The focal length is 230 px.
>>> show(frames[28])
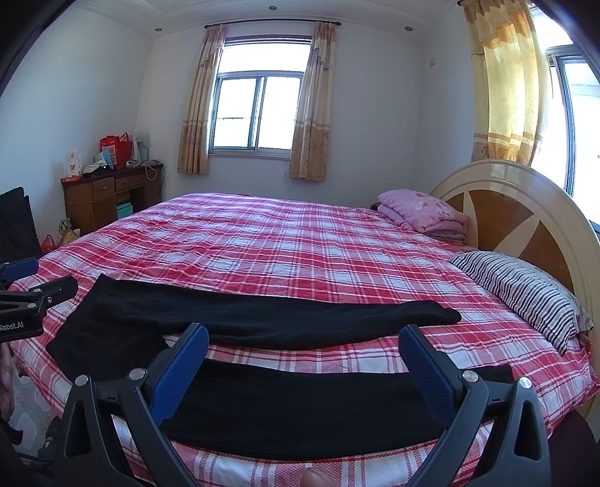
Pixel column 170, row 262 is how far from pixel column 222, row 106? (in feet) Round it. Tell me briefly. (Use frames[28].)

Best guess: 8 ft.

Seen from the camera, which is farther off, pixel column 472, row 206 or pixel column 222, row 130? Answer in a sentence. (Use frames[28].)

That's pixel column 222, row 130.

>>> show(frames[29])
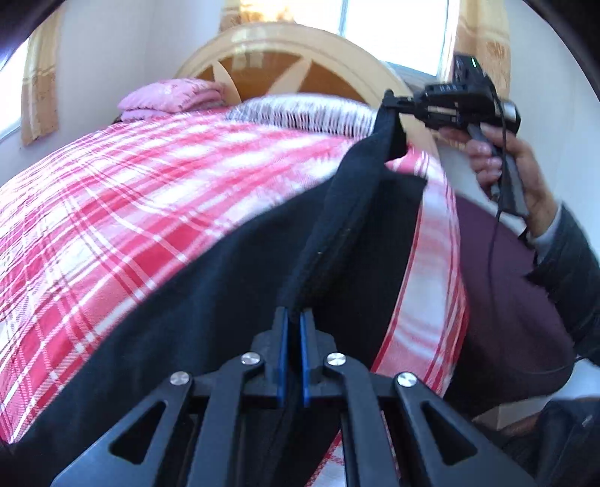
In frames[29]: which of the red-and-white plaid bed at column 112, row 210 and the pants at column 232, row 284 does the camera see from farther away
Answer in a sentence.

The red-and-white plaid bed is farther.

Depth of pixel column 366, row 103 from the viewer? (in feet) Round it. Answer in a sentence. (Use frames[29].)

It's roughly 3 ft from the lens.

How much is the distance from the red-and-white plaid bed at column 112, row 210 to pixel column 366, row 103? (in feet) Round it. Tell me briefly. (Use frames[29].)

Just about 3 ft.

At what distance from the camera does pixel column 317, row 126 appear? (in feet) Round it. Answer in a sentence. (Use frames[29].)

It's about 2 ft away.

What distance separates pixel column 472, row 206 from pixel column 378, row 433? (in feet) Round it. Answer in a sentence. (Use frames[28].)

It comes to 5 ft.

